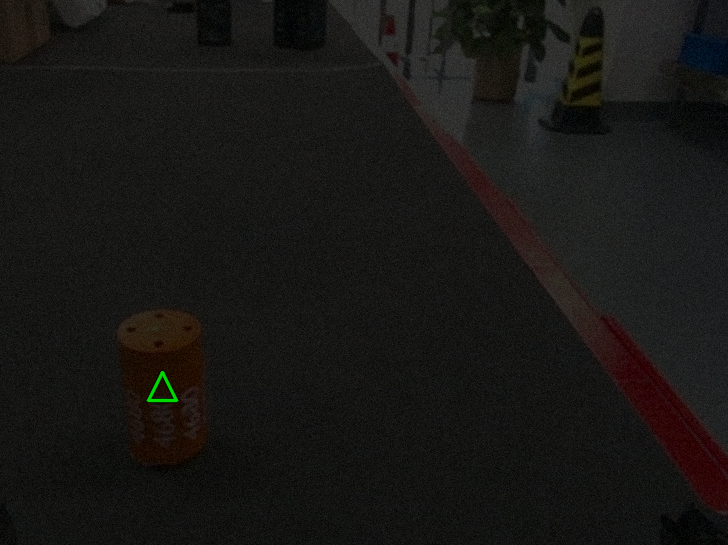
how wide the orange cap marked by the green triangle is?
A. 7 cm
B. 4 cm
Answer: B
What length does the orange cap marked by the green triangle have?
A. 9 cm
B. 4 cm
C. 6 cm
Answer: A
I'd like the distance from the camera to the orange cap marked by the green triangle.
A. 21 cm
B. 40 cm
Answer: B
